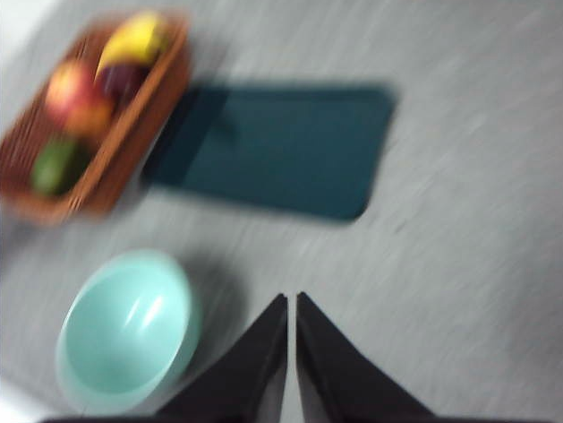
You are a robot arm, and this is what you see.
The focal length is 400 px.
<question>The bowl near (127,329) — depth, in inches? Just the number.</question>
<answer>15</answer>
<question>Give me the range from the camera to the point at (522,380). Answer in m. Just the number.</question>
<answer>0.26</answer>
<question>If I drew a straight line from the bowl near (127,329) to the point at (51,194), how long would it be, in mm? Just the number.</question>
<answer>193</answer>
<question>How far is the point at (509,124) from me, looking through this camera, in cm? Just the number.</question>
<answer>34</answer>
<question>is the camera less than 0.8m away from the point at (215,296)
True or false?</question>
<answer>true</answer>
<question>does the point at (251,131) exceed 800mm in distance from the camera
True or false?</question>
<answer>false</answer>
